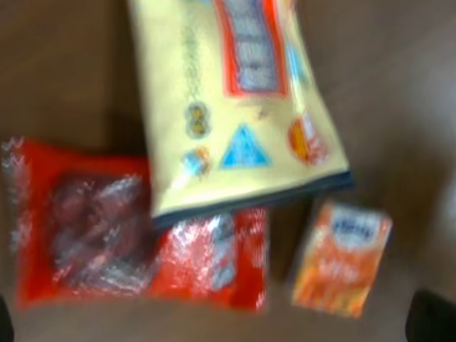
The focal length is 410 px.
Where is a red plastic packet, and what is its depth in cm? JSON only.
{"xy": [91, 253], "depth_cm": 25.7}
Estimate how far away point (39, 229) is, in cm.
25.7
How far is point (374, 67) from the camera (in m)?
0.28
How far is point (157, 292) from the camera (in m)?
0.27
